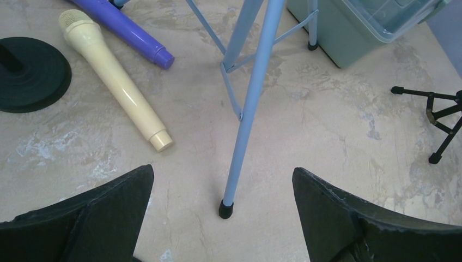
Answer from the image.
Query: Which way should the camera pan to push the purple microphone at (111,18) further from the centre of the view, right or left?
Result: right
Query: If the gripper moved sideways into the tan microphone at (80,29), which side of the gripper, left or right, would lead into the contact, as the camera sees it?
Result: left
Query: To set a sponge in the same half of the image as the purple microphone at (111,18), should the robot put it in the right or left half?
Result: left
